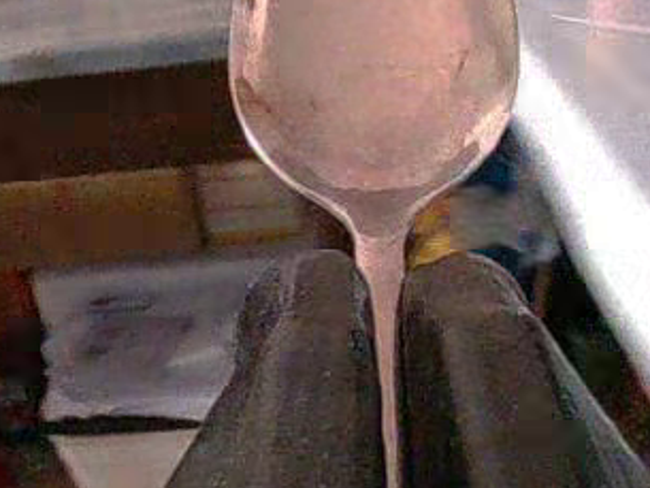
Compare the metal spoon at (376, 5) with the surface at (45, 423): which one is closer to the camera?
the metal spoon at (376, 5)
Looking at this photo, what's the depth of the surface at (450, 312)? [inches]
3.2 inches
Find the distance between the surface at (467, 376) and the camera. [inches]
2.8 inches
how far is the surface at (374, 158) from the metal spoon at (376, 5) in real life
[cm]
2.2 centimeters
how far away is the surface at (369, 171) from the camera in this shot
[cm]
12.2 centimeters
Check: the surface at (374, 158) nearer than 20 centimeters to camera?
yes
